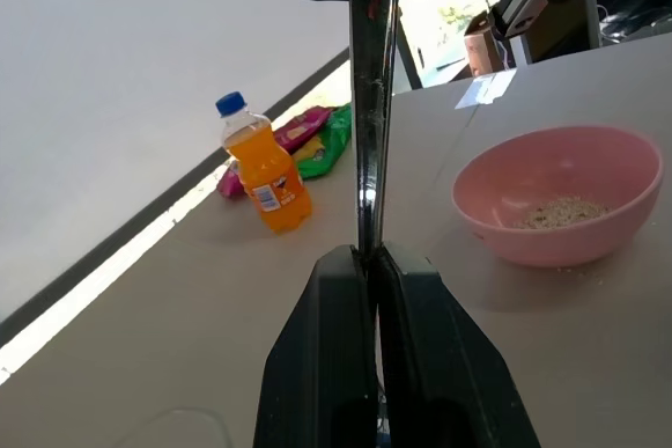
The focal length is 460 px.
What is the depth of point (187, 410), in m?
0.355
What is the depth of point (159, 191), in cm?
90.1
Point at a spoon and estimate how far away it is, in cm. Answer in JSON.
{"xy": [370, 115], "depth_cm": 9.1}
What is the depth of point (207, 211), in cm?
68.9
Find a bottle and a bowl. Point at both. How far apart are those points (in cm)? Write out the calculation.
Bottle: pixel (263, 167), depth: about 49.5 cm
Bowl: pixel (612, 169), depth: about 32.2 cm
Offset in the image plane: about 27.0 cm
Depth offset = 49.5 - 32.2 = 17.3 cm
Total distance = sqrt(offset in the image plane^2 + depth offset^2) = sqrt(27.0^2 + 17.3^2) = 32.1 cm
